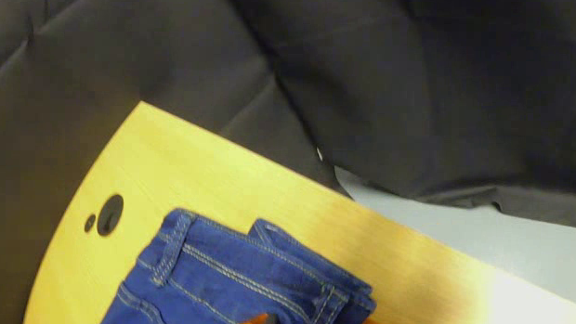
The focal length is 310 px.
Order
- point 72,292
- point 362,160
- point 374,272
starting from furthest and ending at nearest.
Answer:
point 362,160, point 72,292, point 374,272

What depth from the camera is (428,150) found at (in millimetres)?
476

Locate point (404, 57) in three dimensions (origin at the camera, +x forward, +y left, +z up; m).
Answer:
(0.354, -0.152, 0.163)

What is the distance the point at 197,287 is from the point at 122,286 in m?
0.080

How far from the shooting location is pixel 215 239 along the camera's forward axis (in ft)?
0.579

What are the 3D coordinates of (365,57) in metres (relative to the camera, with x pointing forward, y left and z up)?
(0.388, -0.106, 0.171)

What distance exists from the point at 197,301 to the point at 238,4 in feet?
1.520

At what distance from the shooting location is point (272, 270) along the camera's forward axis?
0.487 ft

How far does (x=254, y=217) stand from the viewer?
183 mm

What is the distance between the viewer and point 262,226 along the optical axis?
0.547ft

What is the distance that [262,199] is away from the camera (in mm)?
189

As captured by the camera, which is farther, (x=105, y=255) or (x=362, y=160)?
(x=362, y=160)

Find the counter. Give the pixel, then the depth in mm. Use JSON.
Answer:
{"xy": [452, 290], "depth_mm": 106}

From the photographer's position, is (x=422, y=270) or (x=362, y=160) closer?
(x=422, y=270)

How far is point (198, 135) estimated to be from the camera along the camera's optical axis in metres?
0.269

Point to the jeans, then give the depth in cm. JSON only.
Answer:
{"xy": [215, 290], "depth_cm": 15.5}

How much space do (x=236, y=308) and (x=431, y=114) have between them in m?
0.403

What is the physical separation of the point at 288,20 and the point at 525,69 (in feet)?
1.069

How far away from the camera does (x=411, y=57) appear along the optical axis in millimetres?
348
